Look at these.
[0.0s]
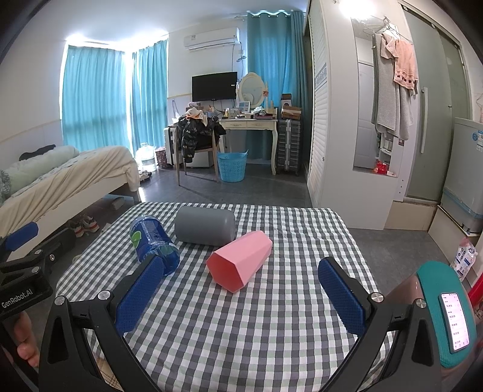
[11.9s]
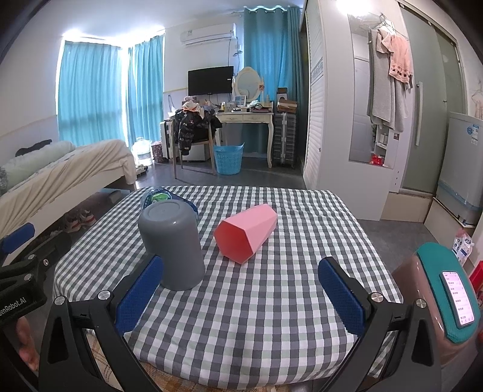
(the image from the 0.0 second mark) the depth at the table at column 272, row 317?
20.7 centimetres

